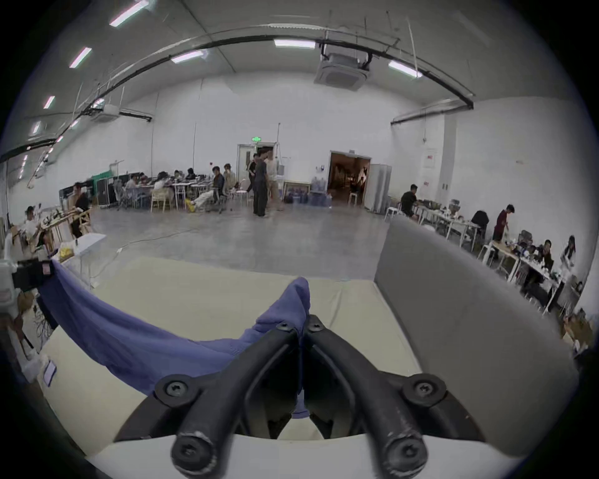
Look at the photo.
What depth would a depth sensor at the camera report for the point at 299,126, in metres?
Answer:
5.72 metres
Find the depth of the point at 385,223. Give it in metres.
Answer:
4.94 metres
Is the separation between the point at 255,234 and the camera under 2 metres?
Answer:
nope
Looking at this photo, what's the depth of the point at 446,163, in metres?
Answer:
4.87 metres
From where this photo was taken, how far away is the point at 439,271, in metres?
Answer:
0.56 metres
